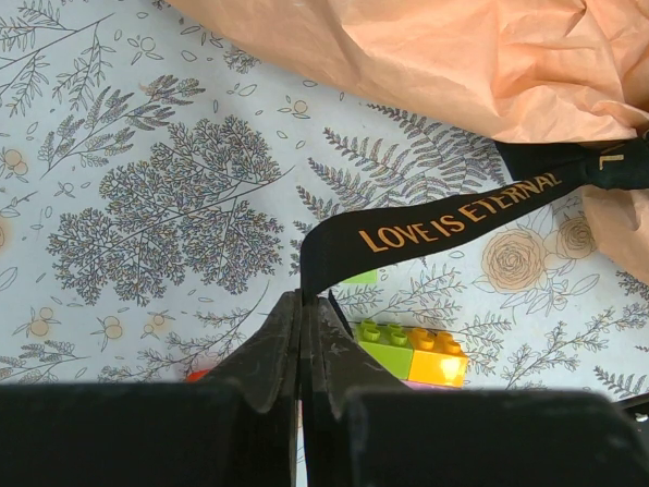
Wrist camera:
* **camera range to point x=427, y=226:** 16.7 cm
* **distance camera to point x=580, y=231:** 28.8 cm
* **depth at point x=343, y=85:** 20.8 cm
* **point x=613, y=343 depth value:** 30.0 cm
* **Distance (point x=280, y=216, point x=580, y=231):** 18.4 cm
